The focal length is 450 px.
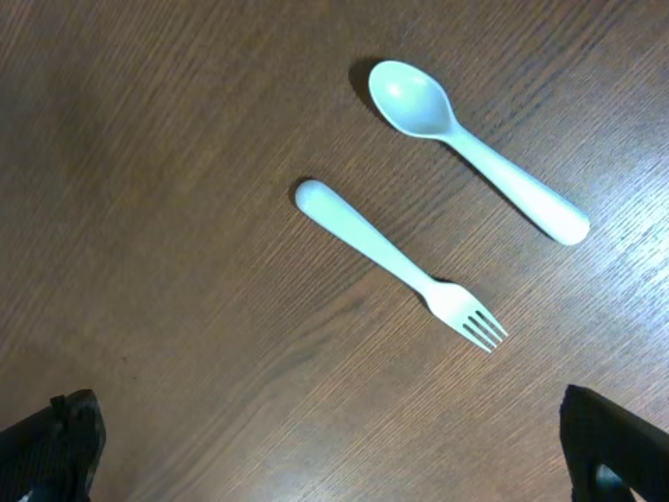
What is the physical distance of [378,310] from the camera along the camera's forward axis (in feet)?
1.00

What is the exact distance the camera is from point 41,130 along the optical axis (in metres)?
0.29

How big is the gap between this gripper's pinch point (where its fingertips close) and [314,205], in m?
0.20

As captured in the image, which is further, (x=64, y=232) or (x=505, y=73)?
(x=64, y=232)

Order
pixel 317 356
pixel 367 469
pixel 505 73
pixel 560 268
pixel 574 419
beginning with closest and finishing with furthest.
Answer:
pixel 574 419, pixel 505 73, pixel 560 268, pixel 317 356, pixel 367 469

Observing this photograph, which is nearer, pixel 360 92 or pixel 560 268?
pixel 360 92

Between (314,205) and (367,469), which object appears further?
(367,469)

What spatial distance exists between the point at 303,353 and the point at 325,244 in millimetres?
81

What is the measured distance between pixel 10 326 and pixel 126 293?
10.1cm

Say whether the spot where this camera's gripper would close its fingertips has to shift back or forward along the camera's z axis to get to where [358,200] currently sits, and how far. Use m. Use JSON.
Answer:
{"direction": "forward", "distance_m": 0.190}

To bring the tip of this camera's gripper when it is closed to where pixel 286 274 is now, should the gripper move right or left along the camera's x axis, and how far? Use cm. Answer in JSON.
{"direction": "left", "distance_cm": 2.9}

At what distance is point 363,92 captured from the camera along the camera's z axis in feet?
0.88

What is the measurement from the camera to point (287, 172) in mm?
284

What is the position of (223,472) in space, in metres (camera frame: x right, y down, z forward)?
(-0.087, 0.174, 0.351)

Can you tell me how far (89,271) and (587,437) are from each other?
316 millimetres

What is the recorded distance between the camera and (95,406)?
0.09 meters

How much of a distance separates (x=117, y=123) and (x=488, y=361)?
0.29 metres

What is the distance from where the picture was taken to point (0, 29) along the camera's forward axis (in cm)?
27.1

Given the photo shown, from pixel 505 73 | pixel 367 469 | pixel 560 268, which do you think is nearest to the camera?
pixel 505 73

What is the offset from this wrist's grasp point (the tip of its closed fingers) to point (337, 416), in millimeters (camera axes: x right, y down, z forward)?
(6, 86, 235)

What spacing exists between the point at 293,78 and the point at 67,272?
20.8 centimetres

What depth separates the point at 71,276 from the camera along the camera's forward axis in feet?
1.03

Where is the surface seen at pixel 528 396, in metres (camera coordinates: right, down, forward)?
(0.134, 0.100, 0.315)

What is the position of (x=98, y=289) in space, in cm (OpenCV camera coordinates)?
(-16.8, 2.7, 31.5)

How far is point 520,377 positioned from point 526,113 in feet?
0.57

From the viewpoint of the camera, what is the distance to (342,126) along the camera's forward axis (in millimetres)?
274

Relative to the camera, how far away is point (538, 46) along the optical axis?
0.26 m
